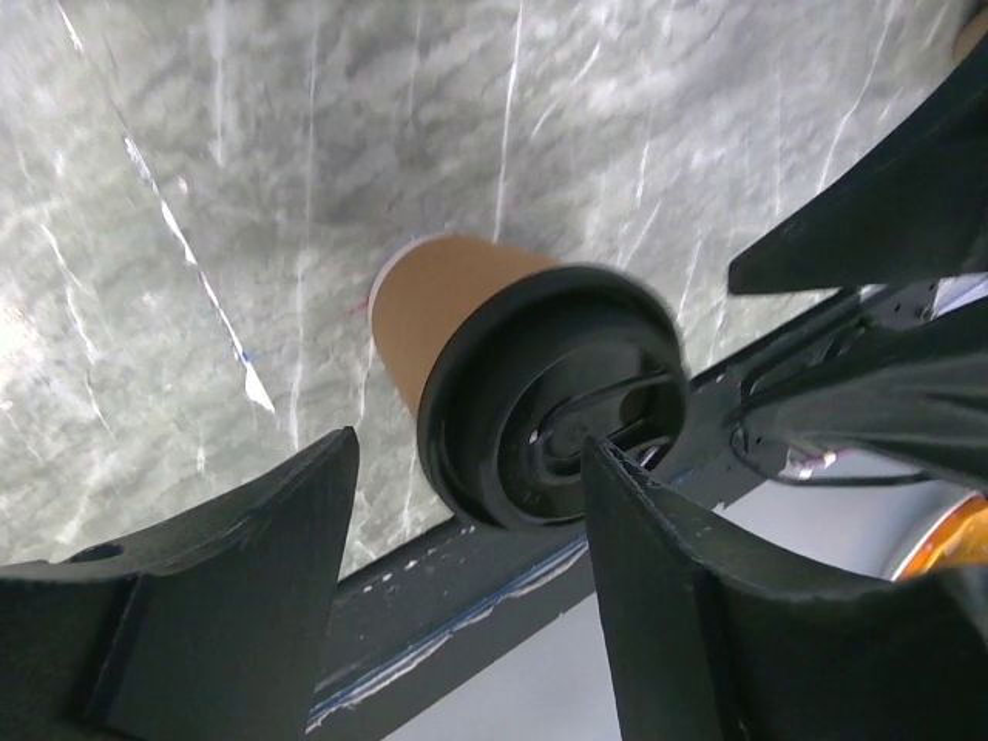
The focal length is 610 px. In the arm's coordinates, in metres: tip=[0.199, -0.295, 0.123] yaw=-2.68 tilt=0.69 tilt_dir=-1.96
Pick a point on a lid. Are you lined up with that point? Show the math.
Lid: at (575, 362)
Going straight down, the gripper lands at: (439, 418)
Gap right in the image ~ 0.033 m
Gap up in the image ~ 0.015 m
Image right, in the arm's axes = (cos(yaw), sin(yaw)) = (cos(-2.68), sin(-2.68)) = (-0.895, -0.445)
Image up, in the arm's axes = (-sin(yaw), cos(yaw)) = (0.445, -0.895)
Move = gap right * image right + gap up * image up = 0.033 * (-0.895, -0.445) + 0.015 * (0.445, -0.895) = (-0.023, -0.028) m
Target = tip + move = (0.199, -0.295) + (-0.023, -0.028) = (0.176, -0.323) m
Length of the move = sqrt((-0.023)**2 + (-0.028)**2) = 0.036 m
Lined up (within 0.02 m)? 0.036 >= 0.02, so no
